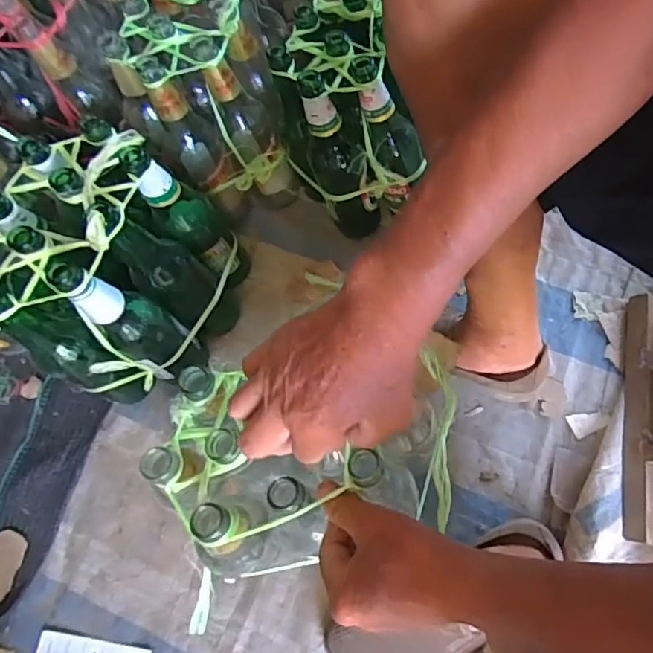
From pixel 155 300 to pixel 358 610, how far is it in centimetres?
42.4

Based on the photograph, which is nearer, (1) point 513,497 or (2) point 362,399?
(2) point 362,399

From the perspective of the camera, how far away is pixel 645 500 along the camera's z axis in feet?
1.905

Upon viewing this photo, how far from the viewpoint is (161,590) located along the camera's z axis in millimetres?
702

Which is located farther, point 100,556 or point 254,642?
point 100,556

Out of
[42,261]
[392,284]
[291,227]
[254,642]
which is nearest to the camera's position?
[392,284]

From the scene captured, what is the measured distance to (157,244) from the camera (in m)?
0.625

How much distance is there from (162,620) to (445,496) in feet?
1.277

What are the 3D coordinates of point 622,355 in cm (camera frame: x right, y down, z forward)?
(39.8, 3.8, 65.3)

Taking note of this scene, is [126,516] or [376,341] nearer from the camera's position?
[376,341]

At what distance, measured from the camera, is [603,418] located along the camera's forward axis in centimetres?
63.8

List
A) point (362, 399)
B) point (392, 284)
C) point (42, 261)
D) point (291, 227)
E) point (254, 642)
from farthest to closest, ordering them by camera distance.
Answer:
point (291, 227) > point (254, 642) > point (42, 261) > point (362, 399) > point (392, 284)

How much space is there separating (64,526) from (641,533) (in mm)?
702

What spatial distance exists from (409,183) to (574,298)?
28.2 centimetres

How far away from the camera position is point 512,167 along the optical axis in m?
0.265

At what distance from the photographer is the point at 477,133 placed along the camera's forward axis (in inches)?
10.53

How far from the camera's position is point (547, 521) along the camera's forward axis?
621mm

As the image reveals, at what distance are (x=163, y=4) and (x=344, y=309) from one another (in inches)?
24.89

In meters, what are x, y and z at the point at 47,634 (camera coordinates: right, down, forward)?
(-0.313, 0.353, 0.718)

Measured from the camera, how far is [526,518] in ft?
2.040

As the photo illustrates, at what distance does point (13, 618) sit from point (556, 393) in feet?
2.332

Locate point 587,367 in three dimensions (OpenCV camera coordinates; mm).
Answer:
(351, 54, 658)

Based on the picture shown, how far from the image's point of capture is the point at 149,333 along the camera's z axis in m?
0.636
